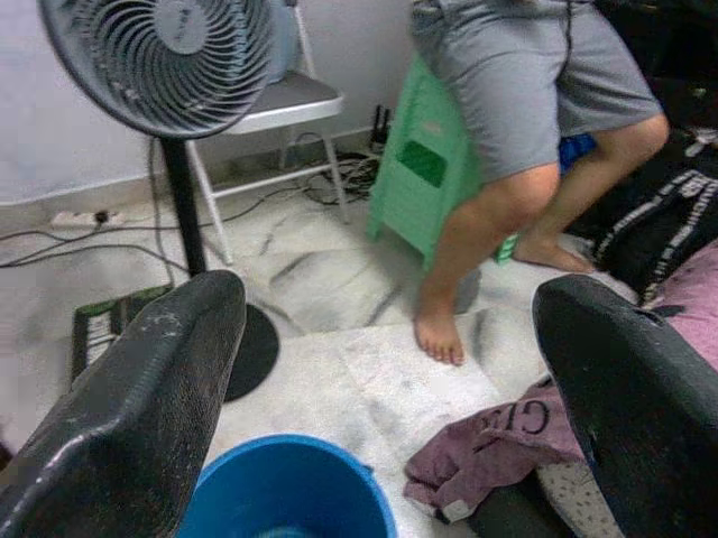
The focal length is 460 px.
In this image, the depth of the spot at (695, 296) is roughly 643 mm.
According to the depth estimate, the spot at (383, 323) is 1075 mm from the camera.
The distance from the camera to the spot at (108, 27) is 470 mm.
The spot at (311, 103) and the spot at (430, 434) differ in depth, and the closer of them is the spot at (430, 434).
